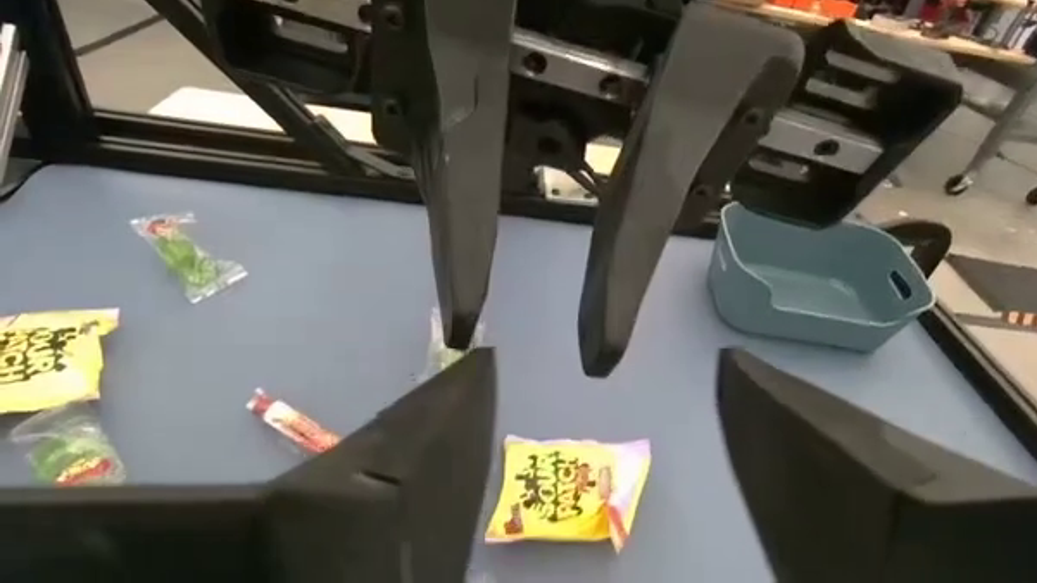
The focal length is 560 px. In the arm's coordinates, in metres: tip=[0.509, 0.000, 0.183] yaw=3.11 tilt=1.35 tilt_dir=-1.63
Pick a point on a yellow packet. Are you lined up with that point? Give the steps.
Yellow packet: at (52, 356)
Spot straight below the gripper: (609, 369)
Error right in the image ≈ -0.248 m
Error up in the image ≈ 0.128 m
Image right, in the arm's axes = (cos(yaw), sin(yaw)) = (cos(3.11), sin(3.11)) = (-1.000, 0.032)
Image up, in the arm's axes = (-sin(yaw), cos(yaw)) = (-0.032, -1.000)
Move = error right × image right + error up × image up = -0.248 × (-1.000, 0.032) + 0.128 × (-0.032, -1.000) = (0.244, -0.136) m
New position = tip + move = (0.509, 0.000) + (0.244, -0.136) = (0.753, -0.136) m
Length of the move = √(0.244² + (-0.136)²) = 0.279 m
Lined up (within 0.02 m)? 0.279 ≥ 0.02, so no
